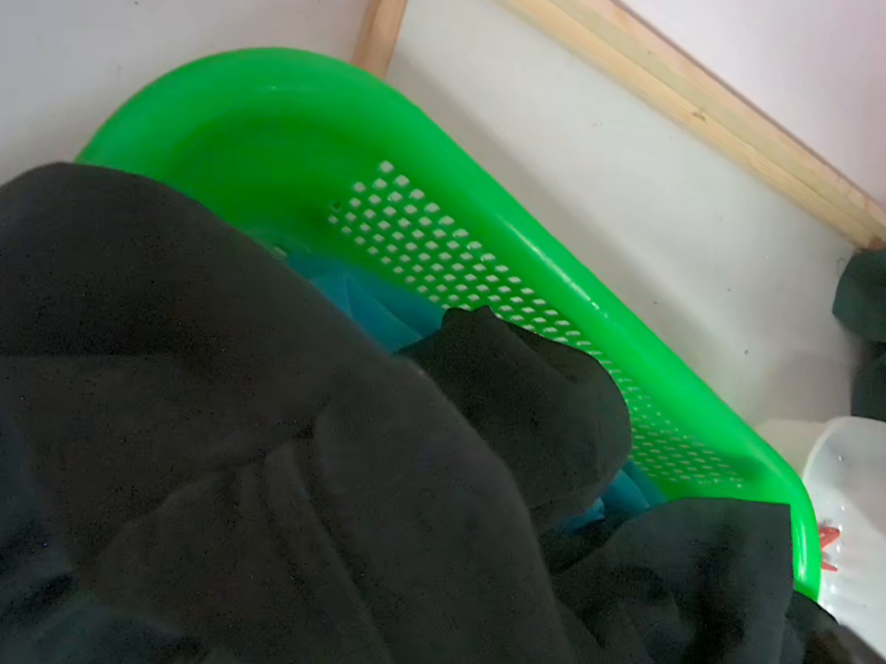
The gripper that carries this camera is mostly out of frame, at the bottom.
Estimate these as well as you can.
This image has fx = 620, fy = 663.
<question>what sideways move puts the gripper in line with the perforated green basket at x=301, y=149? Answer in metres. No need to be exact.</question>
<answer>left: 0.07m</answer>
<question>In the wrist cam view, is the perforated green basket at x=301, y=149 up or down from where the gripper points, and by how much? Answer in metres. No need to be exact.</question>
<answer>up: 0.04m</answer>
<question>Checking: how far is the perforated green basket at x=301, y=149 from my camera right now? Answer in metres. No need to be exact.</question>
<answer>0.22m</answer>
